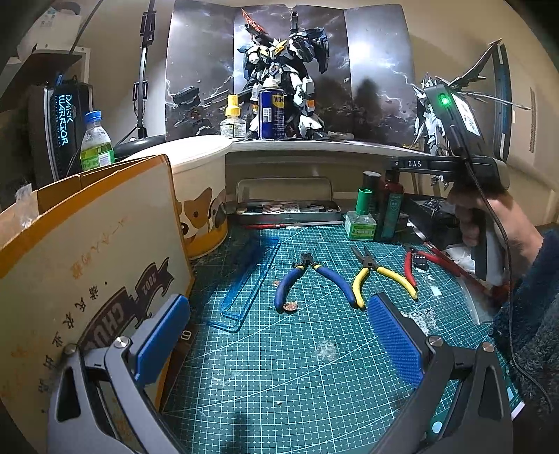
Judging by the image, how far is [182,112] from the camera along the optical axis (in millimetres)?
324

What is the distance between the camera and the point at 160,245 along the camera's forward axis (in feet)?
0.530

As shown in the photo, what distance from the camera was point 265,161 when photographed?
0.441 meters

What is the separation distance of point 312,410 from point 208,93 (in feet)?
1.716

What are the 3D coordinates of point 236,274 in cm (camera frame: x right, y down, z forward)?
(-5.3, 5.0, 26.0)

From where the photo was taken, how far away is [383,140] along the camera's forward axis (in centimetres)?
42.3

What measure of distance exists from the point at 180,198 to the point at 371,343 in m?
0.247

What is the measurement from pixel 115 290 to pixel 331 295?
0.203m

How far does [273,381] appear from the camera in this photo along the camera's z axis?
0.465ft

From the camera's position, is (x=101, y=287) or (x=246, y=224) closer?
(x=101, y=287)

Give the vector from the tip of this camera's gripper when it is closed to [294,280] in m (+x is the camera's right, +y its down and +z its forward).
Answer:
(0.018, 0.019, 0.115)

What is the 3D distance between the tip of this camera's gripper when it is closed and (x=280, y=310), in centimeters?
8.7

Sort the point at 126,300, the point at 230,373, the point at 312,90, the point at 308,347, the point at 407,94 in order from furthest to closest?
the point at 407,94 > the point at 312,90 > the point at 308,347 > the point at 230,373 > the point at 126,300

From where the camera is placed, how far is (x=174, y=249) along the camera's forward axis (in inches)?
7.43

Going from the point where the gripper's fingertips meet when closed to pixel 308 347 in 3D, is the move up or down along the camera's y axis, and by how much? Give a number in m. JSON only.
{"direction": "down", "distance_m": 0.064}

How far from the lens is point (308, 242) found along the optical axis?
0.326m

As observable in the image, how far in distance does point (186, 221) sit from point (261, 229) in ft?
0.470

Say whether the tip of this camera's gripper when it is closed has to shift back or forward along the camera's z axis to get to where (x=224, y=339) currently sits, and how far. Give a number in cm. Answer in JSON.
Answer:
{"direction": "forward", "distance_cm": 4.6}

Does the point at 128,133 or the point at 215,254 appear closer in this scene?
the point at 215,254

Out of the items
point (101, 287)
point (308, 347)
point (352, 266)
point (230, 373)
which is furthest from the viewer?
point (352, 266)

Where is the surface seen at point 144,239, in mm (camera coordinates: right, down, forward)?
(-98, 4, 135)

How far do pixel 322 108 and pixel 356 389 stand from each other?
1.681 ft

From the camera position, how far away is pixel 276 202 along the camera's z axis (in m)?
0.425

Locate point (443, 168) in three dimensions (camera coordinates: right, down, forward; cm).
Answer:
(15.7, -6.2, 15.4)

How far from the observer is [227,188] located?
43.8 cm

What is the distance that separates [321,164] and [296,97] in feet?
0.532

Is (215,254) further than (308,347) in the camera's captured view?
Yes
